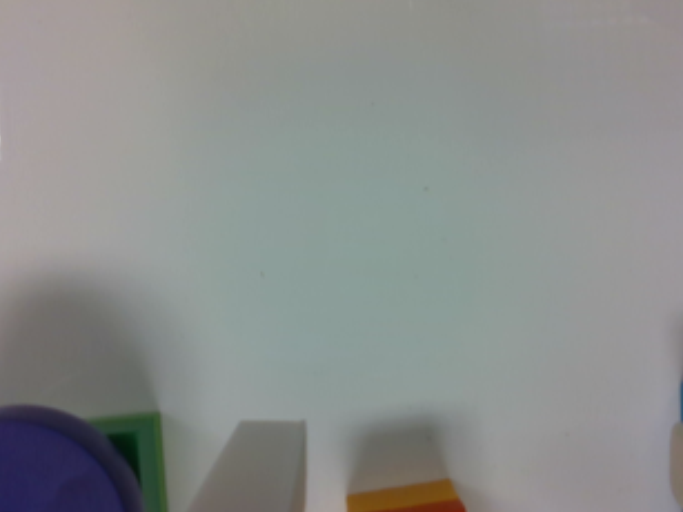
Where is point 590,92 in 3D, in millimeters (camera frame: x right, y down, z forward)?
(93, -61, 258)

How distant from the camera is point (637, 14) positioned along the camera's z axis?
0.258 meters

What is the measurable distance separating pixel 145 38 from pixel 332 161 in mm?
83

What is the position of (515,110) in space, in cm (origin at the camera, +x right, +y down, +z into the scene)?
(6.5, -5.5, 25.8)

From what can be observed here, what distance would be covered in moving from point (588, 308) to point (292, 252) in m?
0.113

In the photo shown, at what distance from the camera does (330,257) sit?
257 mm

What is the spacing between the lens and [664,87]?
0.846ft

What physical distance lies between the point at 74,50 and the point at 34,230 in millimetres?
69

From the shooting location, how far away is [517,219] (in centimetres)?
25.7

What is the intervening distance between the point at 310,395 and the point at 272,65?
0.125 m

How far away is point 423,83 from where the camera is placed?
10.13 inches

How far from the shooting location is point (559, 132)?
0.845 feet

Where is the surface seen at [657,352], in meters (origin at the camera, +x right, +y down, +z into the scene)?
(0.118, 0.036, 0.257)

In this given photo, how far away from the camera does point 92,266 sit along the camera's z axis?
25.7 cm

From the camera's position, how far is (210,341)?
257 mm

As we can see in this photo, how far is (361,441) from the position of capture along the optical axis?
0.843 feet

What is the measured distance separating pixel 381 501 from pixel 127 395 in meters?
0.102
